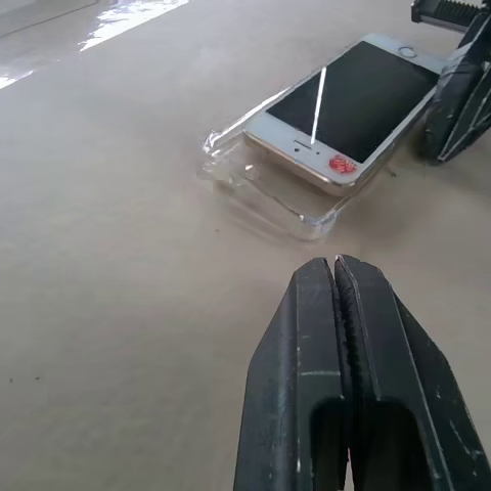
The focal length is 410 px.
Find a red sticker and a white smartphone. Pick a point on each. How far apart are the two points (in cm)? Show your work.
Red sticker: pixel (343, 166), depth ≈ 15.2 cm
White smartphone: pixel (331, 127), depth ≈ 16.5 cm
Gap in the image plane ≈ 1.9 cm
Depth gap = 16.5 - 15.2 = 1.3 cm
Total distance = √(gap in the image plane² + depth gap²) = √(1.9² + 1.3²) = 2.3 cm
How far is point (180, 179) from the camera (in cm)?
14.7
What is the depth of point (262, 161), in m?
0.16
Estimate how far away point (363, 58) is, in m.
0.20
